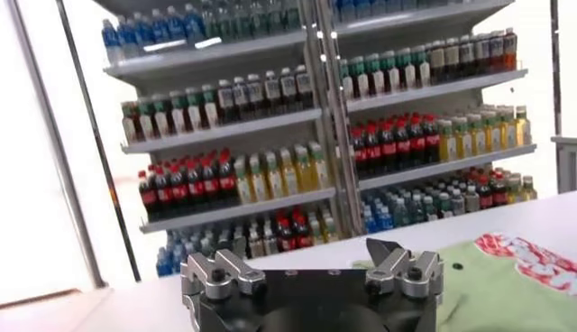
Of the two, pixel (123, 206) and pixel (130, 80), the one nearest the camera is pixel (130, 80).
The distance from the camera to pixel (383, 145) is one hundred thirty-five centimetres.
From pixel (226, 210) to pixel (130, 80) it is seventy-eight centimetres.
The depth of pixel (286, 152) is one hundred thirty-four centimetres.
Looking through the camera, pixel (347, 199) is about one hundred twenty-seven centimetres away.
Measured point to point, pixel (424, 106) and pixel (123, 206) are one hundred eighty-seven centimetres apart.
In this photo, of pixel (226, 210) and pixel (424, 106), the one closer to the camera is pixel (226, 210).
